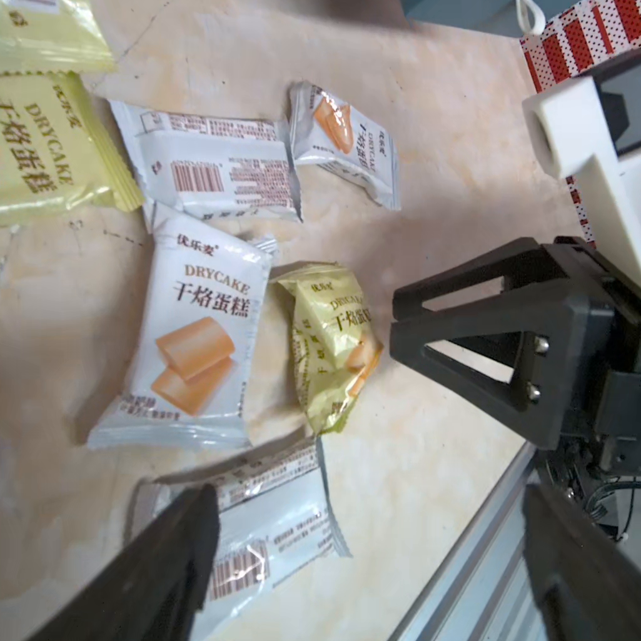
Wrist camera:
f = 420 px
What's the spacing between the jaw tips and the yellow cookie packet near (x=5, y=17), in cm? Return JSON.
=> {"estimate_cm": 18}
